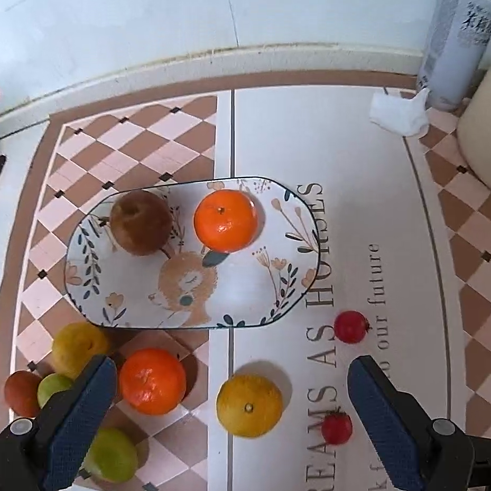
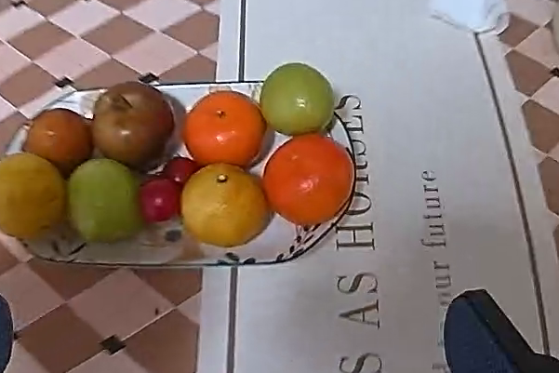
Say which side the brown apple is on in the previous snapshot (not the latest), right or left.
left
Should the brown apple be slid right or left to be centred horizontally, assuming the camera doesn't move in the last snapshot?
right
